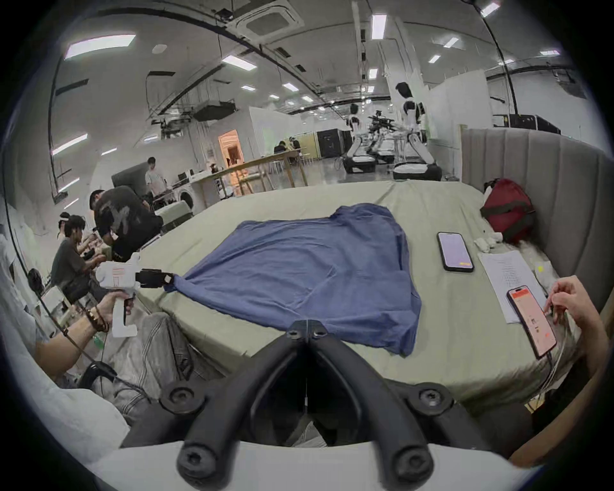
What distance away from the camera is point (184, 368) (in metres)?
0.32

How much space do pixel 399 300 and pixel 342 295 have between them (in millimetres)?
108

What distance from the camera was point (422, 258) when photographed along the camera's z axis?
37.9cm

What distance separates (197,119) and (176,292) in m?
7.89

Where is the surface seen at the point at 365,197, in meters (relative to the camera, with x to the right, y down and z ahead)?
(0.276, -0.228, 0.814)

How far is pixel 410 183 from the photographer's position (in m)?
0.93

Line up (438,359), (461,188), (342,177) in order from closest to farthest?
(438,359) → (461,188) → (342,177)

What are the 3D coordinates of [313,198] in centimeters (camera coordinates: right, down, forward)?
(3.6, -24.8, 94.1)

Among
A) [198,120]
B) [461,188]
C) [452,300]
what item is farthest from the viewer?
[198,120]

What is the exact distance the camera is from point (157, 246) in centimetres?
89.3

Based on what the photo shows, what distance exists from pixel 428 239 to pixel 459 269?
5.67 inches

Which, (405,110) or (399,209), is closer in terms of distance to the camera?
(399,209)

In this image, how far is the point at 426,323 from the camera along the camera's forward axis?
9.51 inches

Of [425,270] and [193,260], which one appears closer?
[425,270]

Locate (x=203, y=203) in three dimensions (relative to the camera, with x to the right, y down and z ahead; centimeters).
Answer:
(-172.7, -71.1, 266.0)

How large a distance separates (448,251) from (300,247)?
40.3 cm

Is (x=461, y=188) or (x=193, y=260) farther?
(x=461, y=188)

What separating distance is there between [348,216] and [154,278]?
626mm

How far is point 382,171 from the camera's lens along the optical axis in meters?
3.51

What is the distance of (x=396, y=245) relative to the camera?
1.372 ft

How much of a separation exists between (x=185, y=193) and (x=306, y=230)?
116.98 inches

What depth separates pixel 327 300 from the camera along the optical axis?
0.33 metres

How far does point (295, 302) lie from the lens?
342mm
